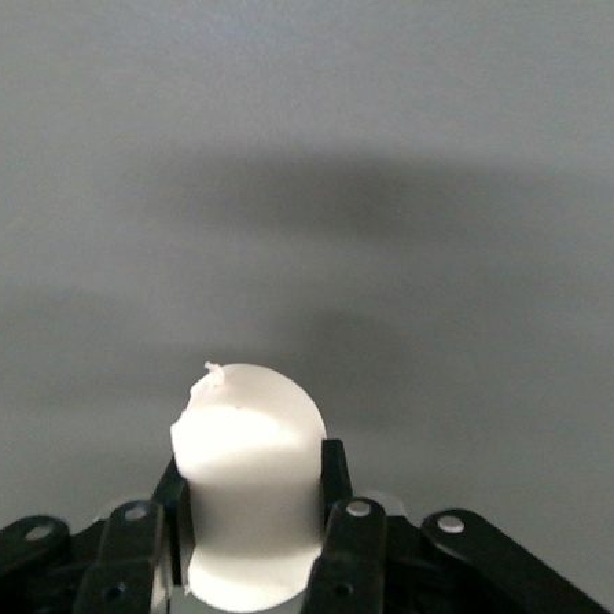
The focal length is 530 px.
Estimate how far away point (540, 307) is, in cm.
25.7
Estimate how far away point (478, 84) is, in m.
0.21
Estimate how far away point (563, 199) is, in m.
0.24
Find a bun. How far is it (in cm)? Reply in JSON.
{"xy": [247, 485], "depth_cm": 13.0}
